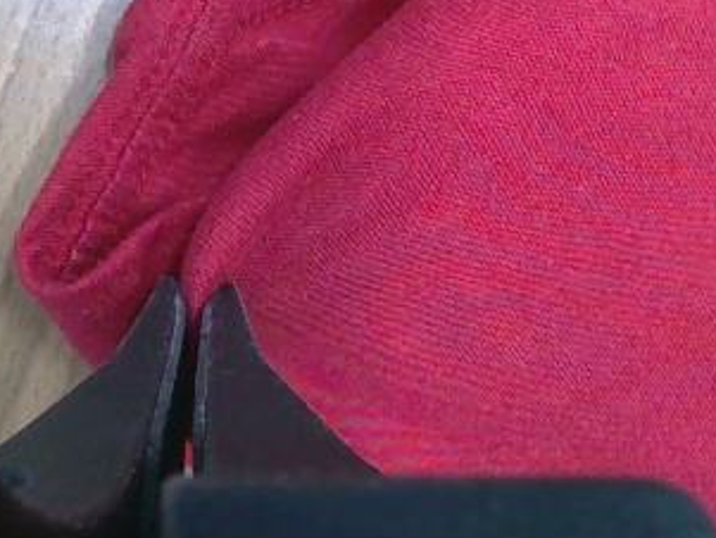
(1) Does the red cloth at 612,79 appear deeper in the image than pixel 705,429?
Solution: No
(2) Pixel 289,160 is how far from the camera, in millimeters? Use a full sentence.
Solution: The estimated depth of pixel 289,160 from the camera is 147 mm.
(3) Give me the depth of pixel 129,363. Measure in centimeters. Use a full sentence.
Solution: Pixel 129,363 has a depth from the camera of 10.6 cm.
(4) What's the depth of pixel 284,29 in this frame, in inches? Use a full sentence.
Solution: The camera sees pixel 284,29 at a depth of 5.9 in.
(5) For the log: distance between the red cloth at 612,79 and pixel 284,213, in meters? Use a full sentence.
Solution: The vector from the red cloth at 612,79 to pixel 284,213 has a length of 0.063 m.
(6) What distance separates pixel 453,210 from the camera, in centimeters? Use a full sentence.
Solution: The distance between the lens and pixel 453,210 is 16.2 cm.
